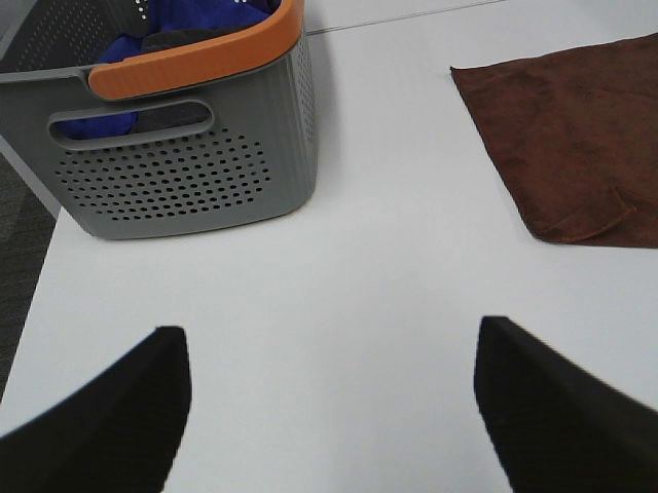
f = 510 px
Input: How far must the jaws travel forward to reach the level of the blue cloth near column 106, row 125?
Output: About 32.0 centimeters.
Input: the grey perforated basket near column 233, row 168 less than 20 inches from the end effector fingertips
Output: Yes.
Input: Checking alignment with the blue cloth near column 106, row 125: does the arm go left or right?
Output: Left.
